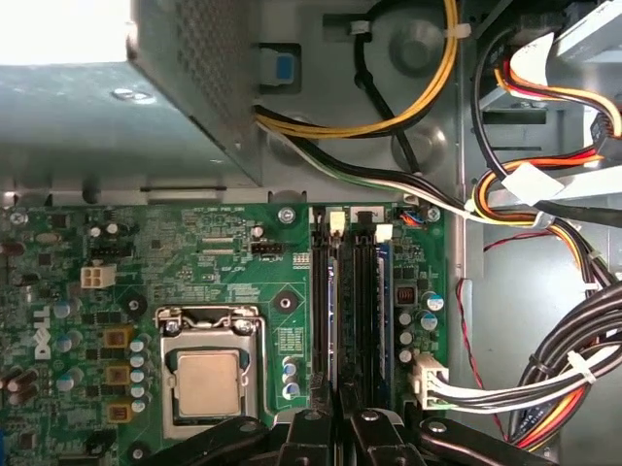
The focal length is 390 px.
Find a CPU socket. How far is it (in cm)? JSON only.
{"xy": [210, 373], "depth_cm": 18.5}
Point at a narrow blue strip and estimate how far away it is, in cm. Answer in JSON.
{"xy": [333, 312], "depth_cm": 17.5}
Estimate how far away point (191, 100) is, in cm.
7.7
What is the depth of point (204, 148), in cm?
10.2
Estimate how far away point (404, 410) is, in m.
0.183
